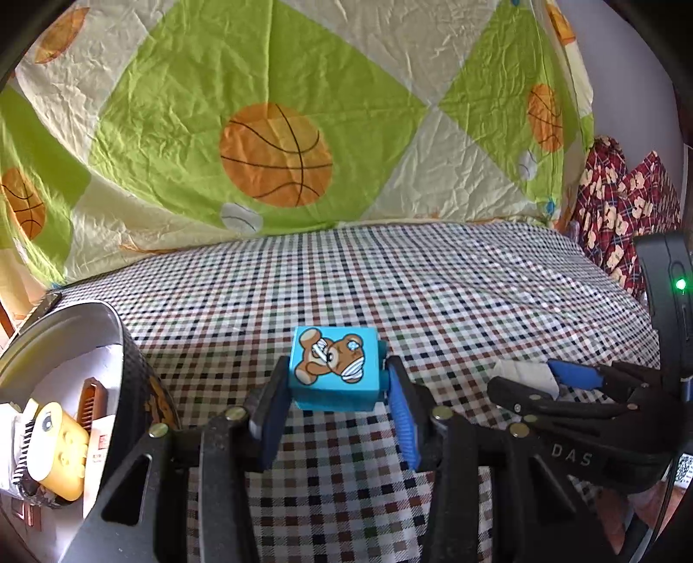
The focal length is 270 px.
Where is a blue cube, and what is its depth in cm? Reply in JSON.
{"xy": [331, 367], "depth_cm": 10.8}
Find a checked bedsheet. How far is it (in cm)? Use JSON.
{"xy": [390, 281], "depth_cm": 29.4}
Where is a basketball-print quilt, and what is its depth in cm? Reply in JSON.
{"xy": [277, 155], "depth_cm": 31.7}
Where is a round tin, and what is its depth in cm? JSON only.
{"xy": [126, 346], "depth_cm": 11.8}
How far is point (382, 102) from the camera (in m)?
0.299
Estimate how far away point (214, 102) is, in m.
0.247
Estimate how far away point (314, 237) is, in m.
0.402
